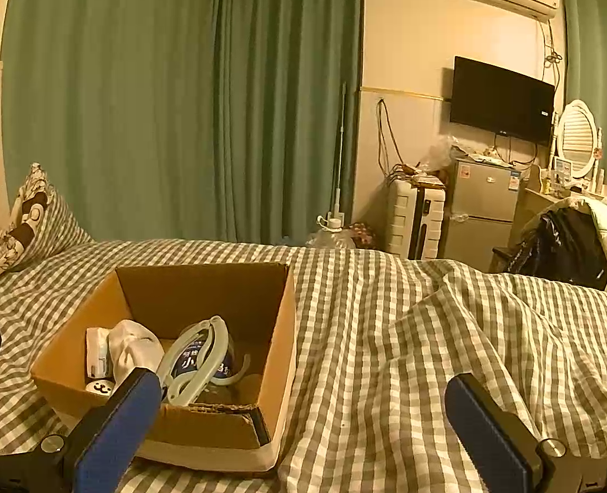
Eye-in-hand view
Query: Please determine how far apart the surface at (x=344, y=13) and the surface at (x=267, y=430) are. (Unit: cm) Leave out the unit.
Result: 238.4
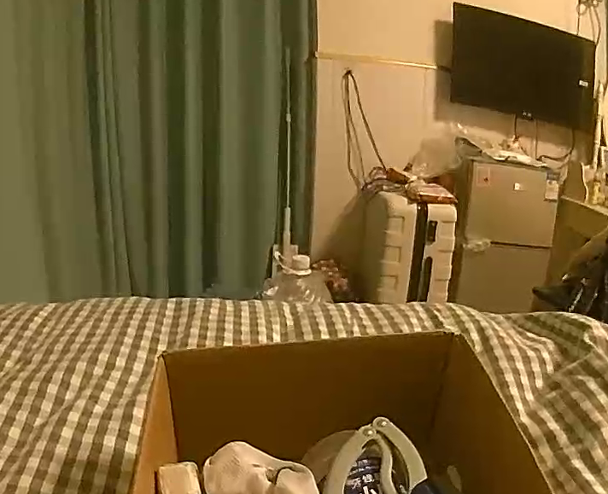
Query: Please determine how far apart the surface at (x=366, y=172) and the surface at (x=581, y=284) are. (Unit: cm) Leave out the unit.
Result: 110.0
